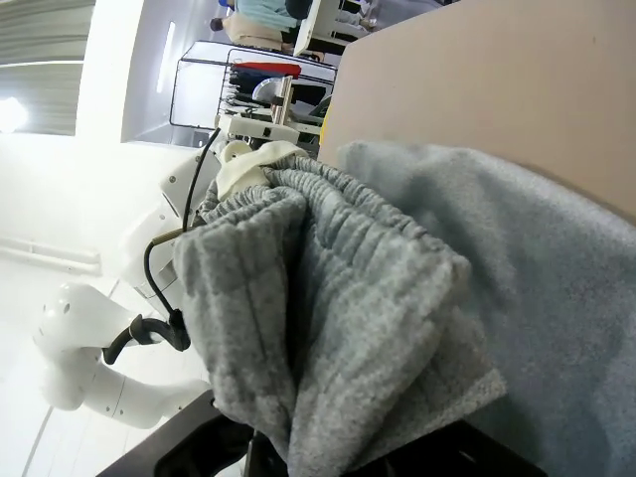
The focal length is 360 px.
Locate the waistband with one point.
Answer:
[341,189]

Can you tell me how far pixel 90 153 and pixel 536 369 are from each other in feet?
14.713

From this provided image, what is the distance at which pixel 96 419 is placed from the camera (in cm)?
259.9

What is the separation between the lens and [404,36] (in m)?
0.340

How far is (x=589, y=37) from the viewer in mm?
111

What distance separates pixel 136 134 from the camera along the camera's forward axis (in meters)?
3.912

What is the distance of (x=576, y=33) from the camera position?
0.390 ft

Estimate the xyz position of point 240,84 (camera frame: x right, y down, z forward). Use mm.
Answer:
(-869, -1829, 3695)

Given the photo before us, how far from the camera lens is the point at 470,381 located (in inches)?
3.16

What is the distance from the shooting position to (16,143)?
3.142 m

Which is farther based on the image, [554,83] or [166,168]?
[166,168]

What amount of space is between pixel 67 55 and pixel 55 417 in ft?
12.678

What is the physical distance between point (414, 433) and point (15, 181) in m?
5.119

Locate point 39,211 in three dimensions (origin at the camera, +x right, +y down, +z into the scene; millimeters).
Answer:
(-3551, -471, 3584)

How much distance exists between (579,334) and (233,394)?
0.130 meters

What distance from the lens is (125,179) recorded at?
12.251 feet

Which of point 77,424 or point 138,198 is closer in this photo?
point 77,424
